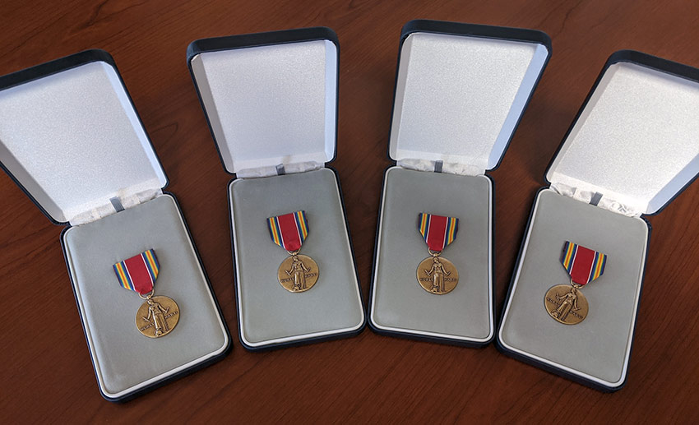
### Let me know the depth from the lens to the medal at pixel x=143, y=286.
486 millimetres.

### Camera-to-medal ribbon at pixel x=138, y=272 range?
491 millimetres.

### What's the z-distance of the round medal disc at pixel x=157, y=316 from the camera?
480 millimetres.

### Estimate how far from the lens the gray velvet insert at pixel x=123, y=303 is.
487 millimetres.

